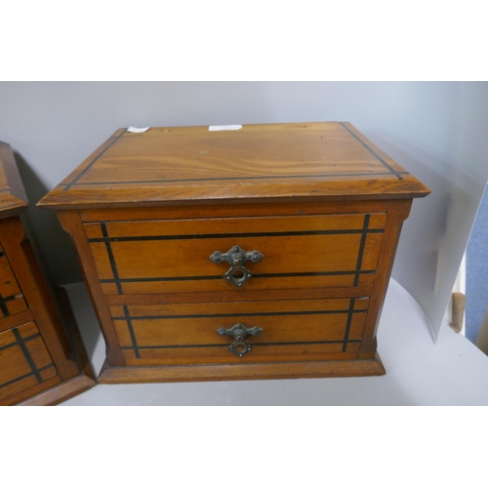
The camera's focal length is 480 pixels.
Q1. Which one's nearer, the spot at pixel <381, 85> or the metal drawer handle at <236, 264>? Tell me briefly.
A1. The nearer one is the metal drawer handle at <236, 264>.

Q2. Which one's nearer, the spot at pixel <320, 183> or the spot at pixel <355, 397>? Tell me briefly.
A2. The nearer one is the spot at pixel <320, 183>.

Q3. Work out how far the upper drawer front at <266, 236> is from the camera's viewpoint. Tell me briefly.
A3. Its depth is about 16.8 in.

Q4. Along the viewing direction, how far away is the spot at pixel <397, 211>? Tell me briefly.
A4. Looks like 16.4 in.

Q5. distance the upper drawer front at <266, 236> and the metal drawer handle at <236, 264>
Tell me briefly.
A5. I'd say 1.4 in.

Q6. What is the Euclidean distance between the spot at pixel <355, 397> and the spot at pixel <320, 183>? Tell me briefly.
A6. It's about 8.9 in.

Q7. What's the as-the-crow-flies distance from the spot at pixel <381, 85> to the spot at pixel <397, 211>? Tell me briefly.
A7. The distance is about 8.5 in.

